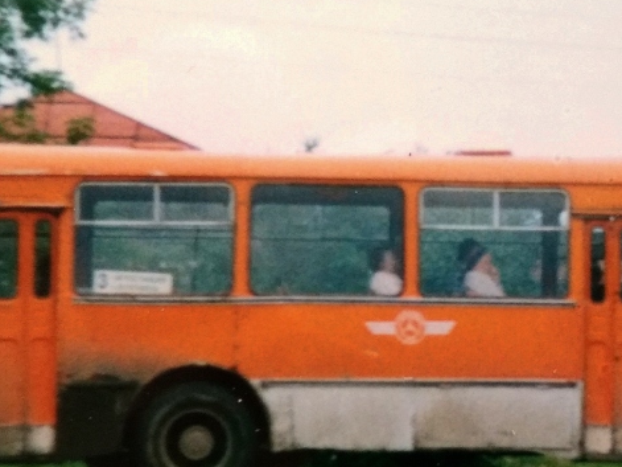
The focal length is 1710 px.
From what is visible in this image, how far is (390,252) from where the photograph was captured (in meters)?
15.1

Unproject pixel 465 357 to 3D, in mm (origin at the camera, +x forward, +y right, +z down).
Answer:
(15038, 1361, 1095)

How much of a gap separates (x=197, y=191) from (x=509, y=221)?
2786mm

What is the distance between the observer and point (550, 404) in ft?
49.4

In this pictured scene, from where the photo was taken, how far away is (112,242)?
15060mm

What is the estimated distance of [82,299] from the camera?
14.9m

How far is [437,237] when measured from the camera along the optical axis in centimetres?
1516

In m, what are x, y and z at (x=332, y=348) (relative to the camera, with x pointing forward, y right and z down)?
(14.98, 0.19, 1.00)

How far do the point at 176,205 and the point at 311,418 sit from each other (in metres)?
2.20

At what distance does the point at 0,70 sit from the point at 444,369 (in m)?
8.15

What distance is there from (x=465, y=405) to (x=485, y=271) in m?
1.20

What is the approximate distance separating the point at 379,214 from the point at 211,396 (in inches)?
85.2

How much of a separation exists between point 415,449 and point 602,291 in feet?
7.23

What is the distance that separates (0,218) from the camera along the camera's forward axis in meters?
15.1

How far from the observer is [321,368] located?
1497cm

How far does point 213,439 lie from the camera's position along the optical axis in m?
15.1

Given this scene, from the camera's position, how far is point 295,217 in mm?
15096

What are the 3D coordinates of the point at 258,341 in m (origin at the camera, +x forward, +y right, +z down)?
(14.98, -0.46, 0.94)
